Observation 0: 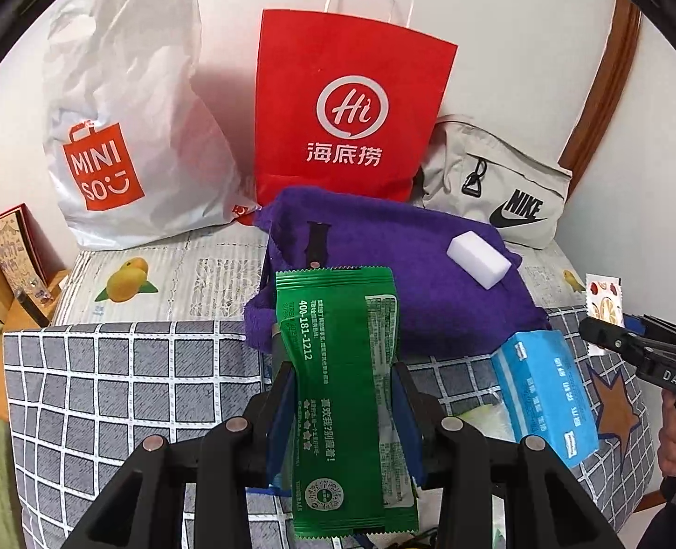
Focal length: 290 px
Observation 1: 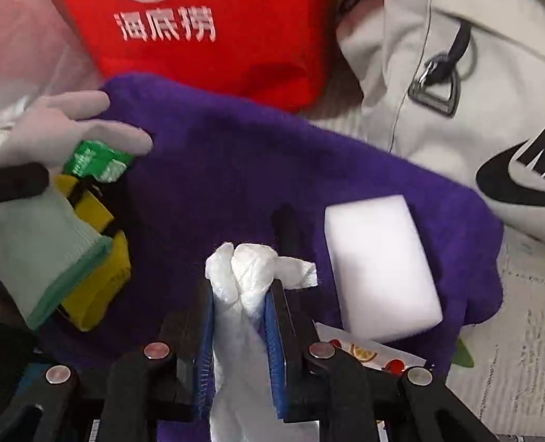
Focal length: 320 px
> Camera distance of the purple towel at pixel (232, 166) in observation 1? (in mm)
Maybe 238 millimetres.
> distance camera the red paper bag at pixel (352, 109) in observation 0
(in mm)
Roughly 301 millimetres from the viewpoint.
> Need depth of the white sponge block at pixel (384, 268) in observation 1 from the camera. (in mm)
It's 162 millimetres away.
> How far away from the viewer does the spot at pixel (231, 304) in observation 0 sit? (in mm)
Maybe 281 millimetres.
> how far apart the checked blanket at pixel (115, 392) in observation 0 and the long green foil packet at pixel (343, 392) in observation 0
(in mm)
roughly 224 millimetres
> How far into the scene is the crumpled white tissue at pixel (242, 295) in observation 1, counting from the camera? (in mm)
The depth is 115 millimetres.
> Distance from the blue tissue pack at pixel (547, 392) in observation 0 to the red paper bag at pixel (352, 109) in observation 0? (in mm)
Close to 372 millimetres.
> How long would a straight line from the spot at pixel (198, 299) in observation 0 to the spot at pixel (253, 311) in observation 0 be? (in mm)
approx 100 millimetres
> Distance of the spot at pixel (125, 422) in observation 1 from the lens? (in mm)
It's 48 millimetres away.
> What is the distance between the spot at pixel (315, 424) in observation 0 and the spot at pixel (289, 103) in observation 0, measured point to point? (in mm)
approx 322 millimetres
